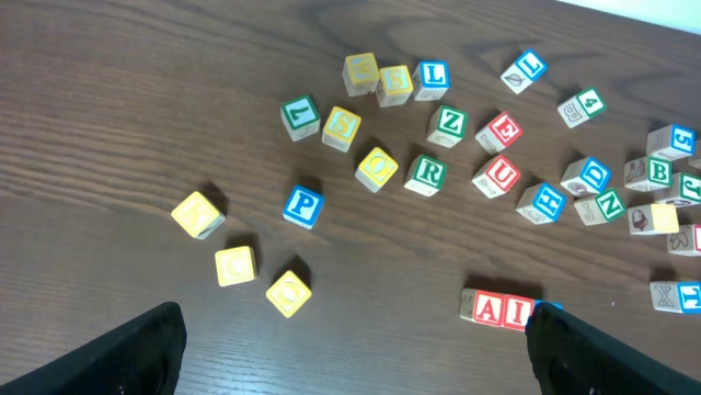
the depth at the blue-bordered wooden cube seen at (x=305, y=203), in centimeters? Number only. 32.8
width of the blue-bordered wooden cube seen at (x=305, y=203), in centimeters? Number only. 3.0
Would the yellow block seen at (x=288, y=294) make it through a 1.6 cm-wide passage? no
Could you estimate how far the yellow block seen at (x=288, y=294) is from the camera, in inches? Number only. 12.3
